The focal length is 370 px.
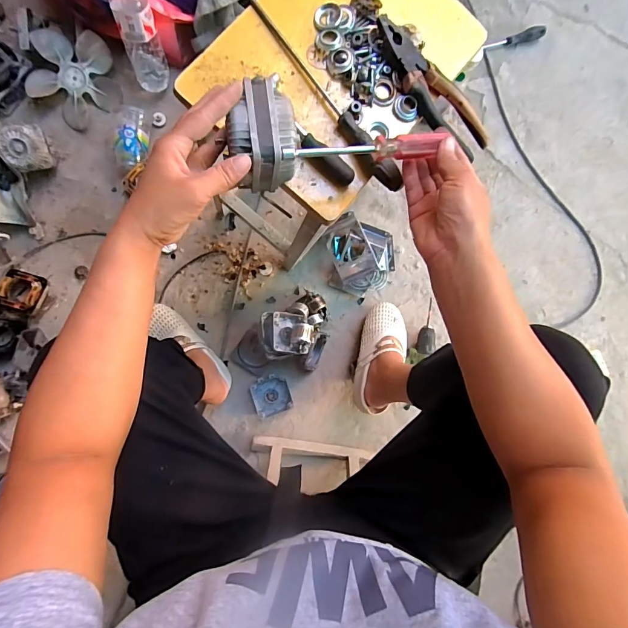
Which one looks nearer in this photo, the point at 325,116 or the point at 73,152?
the point at 325,116

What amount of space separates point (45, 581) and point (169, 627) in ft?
0.24

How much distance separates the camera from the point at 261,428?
839 millimetres

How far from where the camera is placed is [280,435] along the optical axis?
0.84 meters

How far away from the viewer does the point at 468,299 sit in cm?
32.9

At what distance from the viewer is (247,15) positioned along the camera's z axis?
411 millimetres

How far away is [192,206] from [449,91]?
0.35 m

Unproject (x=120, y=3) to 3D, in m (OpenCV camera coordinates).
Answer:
(-0.356, -0.568, 0.659)

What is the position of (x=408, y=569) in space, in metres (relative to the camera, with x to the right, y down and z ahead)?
(0.066, 0.182, 0.263)

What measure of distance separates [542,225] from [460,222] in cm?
75.1

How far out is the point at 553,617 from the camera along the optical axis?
0.765ft

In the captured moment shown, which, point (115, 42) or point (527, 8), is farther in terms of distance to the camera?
point (527, 8)

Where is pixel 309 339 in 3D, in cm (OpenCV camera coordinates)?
(-1.0, 5.1, 74.5)

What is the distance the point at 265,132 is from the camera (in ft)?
1.08

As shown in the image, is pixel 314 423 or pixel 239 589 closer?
pixel 239 589

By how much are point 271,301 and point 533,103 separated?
32.13 inches

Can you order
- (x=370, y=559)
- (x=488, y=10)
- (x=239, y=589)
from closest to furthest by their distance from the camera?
(x=239, y=589) → (x=370, y=559) → (x=488, y=10)

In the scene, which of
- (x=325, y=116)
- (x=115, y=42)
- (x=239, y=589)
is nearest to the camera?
(x=239, y=589)

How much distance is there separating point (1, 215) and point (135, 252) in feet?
2.15

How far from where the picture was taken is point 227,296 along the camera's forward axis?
0.84 m

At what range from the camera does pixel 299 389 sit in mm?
855

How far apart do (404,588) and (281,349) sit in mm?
533

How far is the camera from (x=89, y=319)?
298 mm
